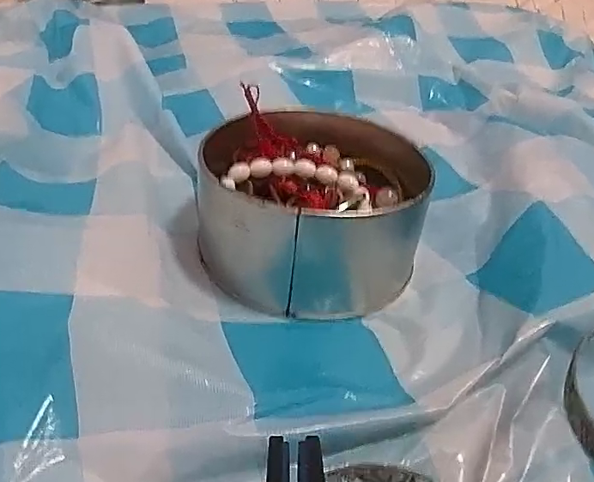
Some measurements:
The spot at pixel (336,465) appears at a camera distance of 15 cm.
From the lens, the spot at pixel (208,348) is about 17 cm away.
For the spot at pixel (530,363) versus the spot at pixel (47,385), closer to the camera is the spot at pixel (47,385).
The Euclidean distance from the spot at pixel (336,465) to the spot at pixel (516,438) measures 6 cm.
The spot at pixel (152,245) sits 21 cm from the camera.
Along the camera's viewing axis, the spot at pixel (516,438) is 16 cm out.
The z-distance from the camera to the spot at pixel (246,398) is 16 cm.
